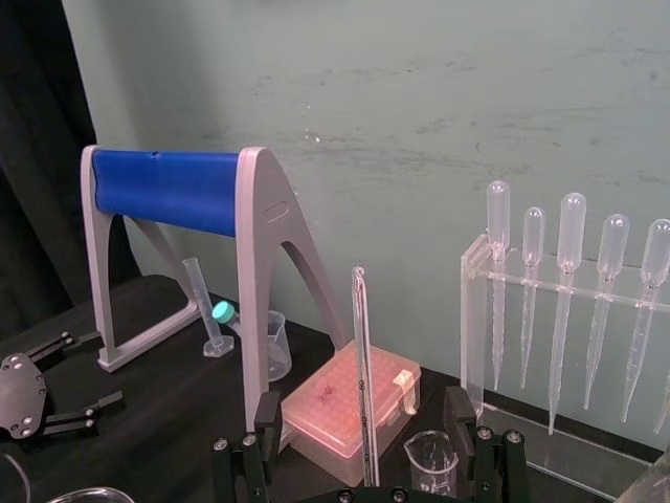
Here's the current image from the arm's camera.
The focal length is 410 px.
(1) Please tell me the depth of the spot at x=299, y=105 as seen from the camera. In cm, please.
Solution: 75.6 centimetres.
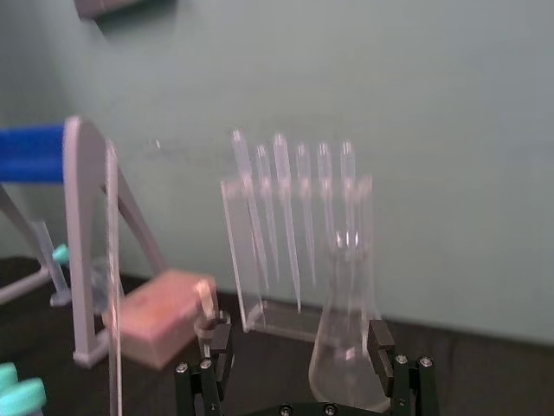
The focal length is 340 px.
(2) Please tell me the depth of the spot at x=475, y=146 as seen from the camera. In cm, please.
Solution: 54.4 centimetres.
